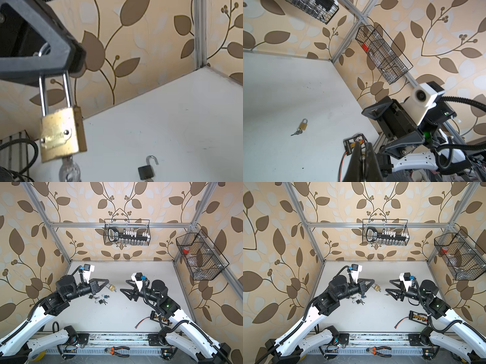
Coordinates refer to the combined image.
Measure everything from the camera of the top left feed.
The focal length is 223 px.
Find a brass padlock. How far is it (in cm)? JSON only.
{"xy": [62, 134], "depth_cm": 13.0}
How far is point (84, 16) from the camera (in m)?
0.704
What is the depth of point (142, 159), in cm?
57.5
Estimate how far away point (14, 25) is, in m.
0.161
